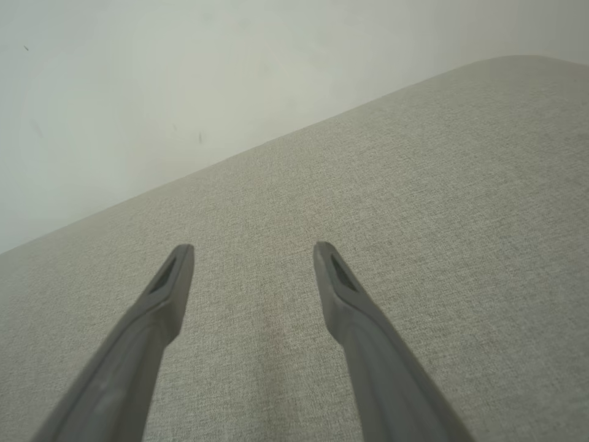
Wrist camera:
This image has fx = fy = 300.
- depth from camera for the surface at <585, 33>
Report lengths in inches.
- Approx. 22.7 in
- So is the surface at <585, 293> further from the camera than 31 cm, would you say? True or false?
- False
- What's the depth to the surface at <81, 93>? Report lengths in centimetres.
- Approx. 52.1 cm
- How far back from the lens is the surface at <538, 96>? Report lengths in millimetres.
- Approx. 299 mm
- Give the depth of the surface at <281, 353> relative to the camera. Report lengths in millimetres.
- Approx. 166 mm
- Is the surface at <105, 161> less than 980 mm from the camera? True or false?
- True
